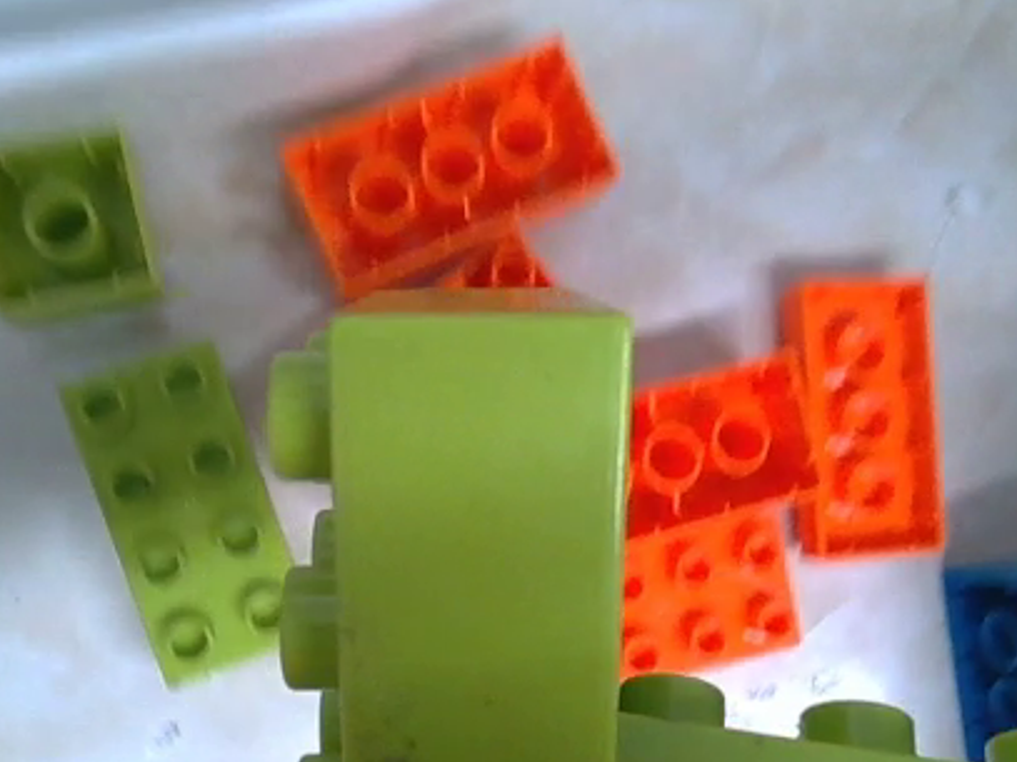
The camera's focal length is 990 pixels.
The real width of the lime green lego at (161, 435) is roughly 3.1 cm.
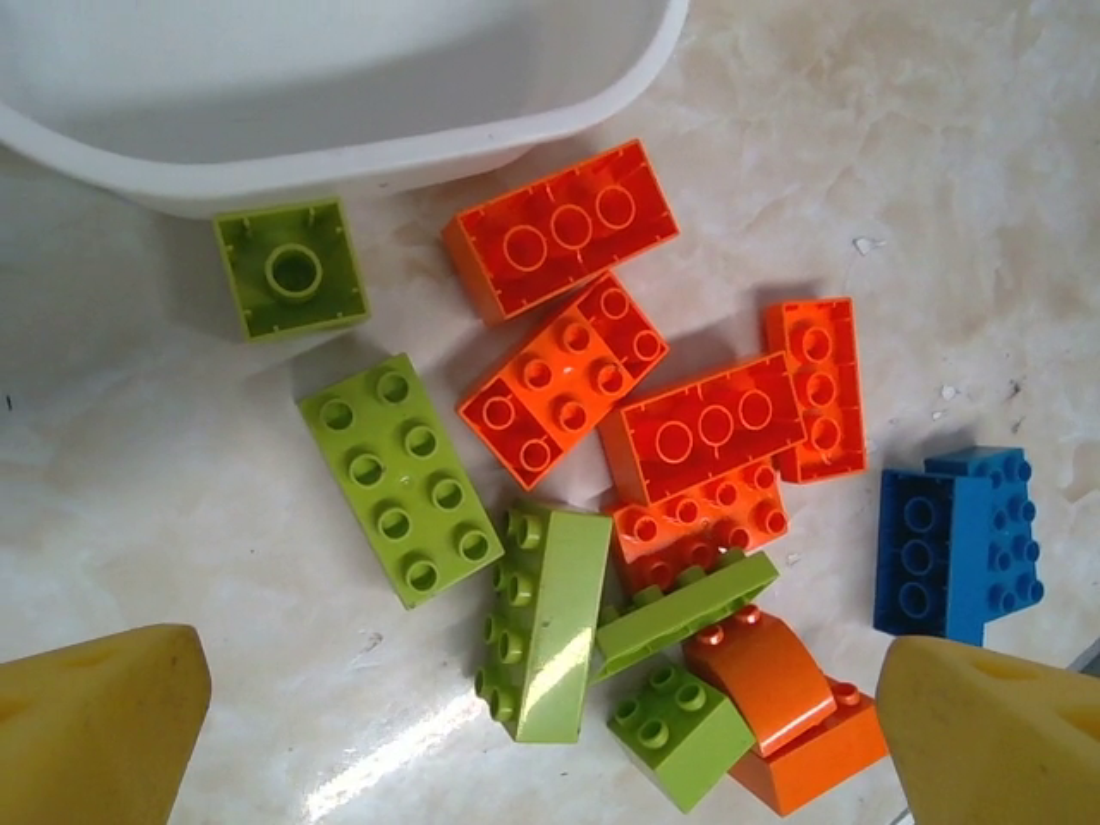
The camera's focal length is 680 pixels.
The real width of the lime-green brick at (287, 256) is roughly 3.1 cm.
